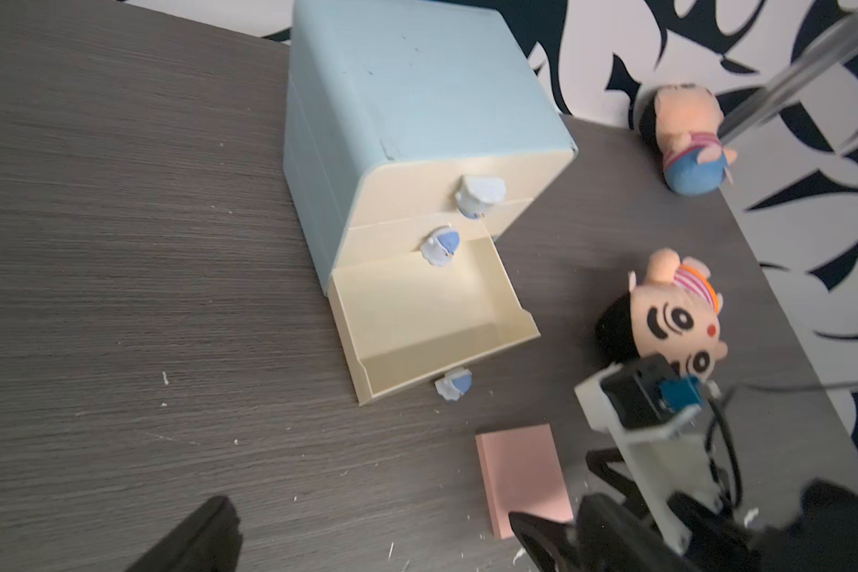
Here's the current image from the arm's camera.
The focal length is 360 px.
**Question:** If the plush doll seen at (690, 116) swapped spots with whatever lies at the centre of the frame, would the plush doll head right or left? Answer in JSON.
**Answer:** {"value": "left"}

**Question:** If the plush doll were pushed directly toward the centre of the photo, which way would it move in the image, left or right? Answer in JSON.
**Answer:** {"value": "left"}

